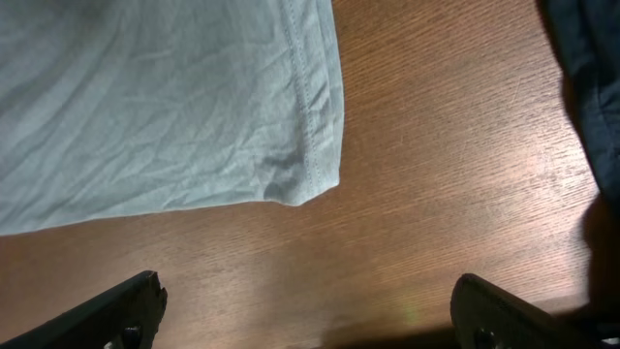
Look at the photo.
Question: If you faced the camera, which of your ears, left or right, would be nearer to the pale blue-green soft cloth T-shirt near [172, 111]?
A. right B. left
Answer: A.

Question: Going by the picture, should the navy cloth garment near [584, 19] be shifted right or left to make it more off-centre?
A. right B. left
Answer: A.

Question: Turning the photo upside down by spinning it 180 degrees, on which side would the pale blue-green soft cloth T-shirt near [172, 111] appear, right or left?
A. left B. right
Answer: B.

